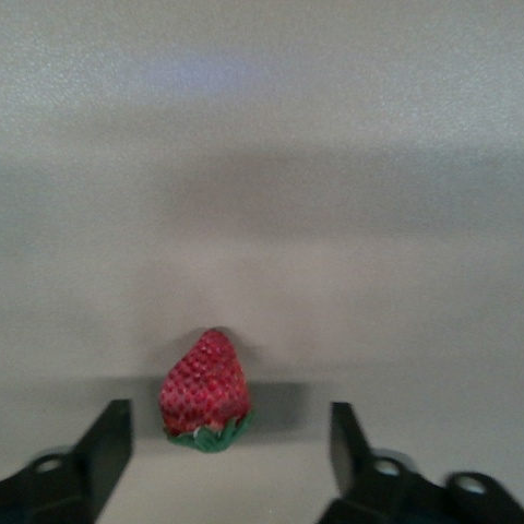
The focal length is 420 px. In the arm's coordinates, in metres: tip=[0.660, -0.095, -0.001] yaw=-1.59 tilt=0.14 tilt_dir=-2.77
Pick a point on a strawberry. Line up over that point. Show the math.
Strawberry: pixel (205, 395)
Where the gripper would land: (234, 417)
Offset right in the picture ≈ -0.008 m
Offset up in the picture ≈ 0.023 m
Picture right, in the arm's axes = (cos(yaw), sin(yaw)) = (cos(-1.59), sin(-1.59)) = (-0.019, -1.000)
Picture up, in the arm's axes = (-sin(yaw), cos(yaw)) = (1.000, -0.019)
Move = offset right × picture right + offset up × picture up = -0.008 × (-0.019, -1.000) + 0.023 × (1.000, -0.019) = (0.023, 0.008) m
Goal = tip + move = (0.660, -0.095) + (0.023, 0.008) = (0.683, -0.087) m
Length of the move = √(0.023² + 0.008²) = 0.024 m
Already lined up (within 0.02 m)? 0.024 ≥ 0.02, so no
